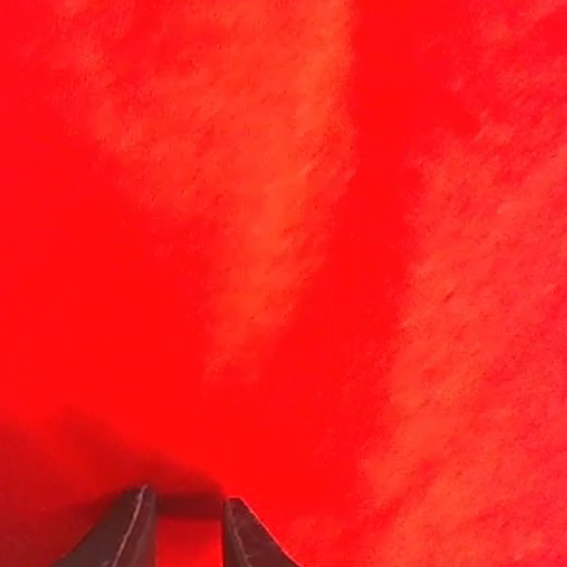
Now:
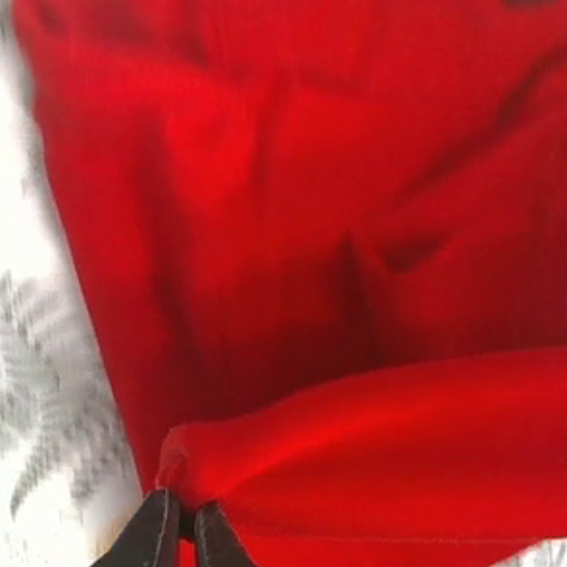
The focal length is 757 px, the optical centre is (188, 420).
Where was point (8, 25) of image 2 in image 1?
out of view
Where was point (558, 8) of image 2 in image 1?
out of view
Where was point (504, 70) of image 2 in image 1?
out of view
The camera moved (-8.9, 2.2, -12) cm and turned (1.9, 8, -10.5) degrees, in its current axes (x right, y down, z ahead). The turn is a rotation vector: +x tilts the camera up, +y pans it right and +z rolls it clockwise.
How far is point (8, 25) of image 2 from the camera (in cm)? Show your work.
Same point in image 1: out of view, so can't triangulate
Depth ≈ 16.2 cm
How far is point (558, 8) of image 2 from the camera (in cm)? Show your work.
Same point in image 1: out of view, so can't triangulate
Depth ≈ 20.5 cm
